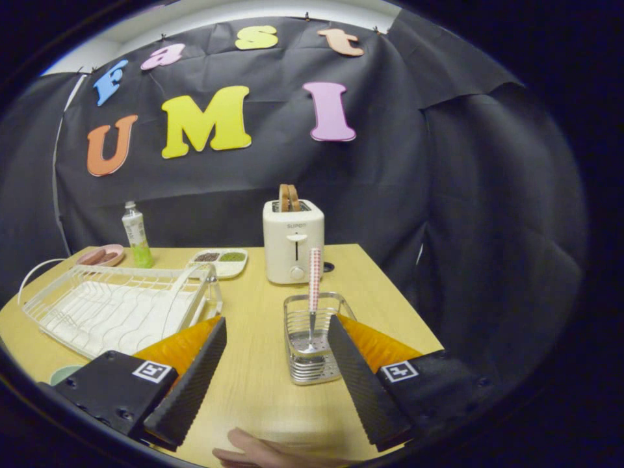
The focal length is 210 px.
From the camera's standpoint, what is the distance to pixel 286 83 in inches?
23.70

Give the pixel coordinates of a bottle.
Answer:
(136,234)

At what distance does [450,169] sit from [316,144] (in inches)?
20.32

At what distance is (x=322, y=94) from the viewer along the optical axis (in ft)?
2.075

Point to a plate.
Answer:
(65, 374)

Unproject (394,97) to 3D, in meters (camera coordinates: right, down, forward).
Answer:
(0.397, -0.681, 0.671)

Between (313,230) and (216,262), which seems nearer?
(313,230)

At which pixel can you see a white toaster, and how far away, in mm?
(292, 242), 437 mm

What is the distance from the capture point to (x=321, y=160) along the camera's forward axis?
2.363 feet

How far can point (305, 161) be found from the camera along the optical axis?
0.711 metres

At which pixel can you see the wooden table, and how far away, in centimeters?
(255,383), 19.3 centimeters

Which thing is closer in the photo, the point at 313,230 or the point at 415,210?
the point at 313,230

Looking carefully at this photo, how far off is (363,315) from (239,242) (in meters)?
0.556

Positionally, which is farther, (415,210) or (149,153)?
(415,210)

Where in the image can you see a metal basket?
[311, 364]

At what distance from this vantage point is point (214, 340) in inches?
3.83

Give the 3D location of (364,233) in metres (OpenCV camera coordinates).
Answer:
(0.213, -0.002, 0.832)

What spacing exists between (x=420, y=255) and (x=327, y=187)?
539mm

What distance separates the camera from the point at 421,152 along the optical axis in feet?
2.456

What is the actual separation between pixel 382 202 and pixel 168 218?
84.5 cm

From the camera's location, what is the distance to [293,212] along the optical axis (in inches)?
17.79

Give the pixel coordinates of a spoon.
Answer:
(313,286)

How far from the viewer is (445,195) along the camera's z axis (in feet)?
2.192
